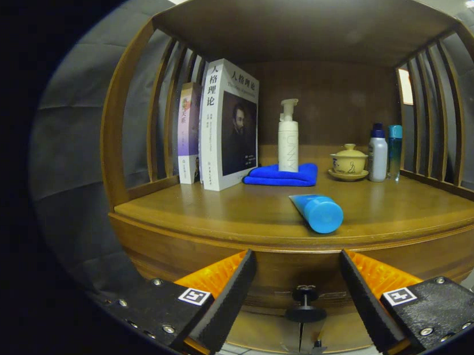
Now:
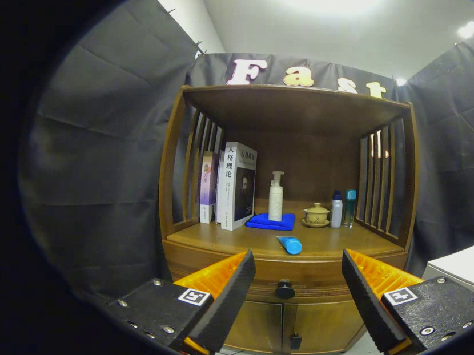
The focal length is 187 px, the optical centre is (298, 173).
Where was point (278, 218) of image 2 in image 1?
[293, 168]
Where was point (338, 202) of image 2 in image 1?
[381, 141]
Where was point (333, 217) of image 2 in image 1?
[374, 163]
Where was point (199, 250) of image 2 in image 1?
[148, 228]
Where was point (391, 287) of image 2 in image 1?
on the gripper
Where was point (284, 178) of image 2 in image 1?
[298, 111]
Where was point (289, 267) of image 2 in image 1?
[315, 262]
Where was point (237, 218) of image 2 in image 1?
[227, 171]
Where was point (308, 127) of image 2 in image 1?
[327, 45]
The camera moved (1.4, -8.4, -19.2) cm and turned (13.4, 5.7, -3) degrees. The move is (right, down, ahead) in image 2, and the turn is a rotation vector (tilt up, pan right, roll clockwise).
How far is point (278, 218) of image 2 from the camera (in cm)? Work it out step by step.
Match in image 1: (293, 168)
Lens distortion: too large to triangulate
Depth by eye ≈ 57.3 cm
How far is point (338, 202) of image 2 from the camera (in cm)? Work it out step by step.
Match in image 1: (381, 141)
Lens distortion: too large to triangulate
Depth by eye ≈ 57.2 cm
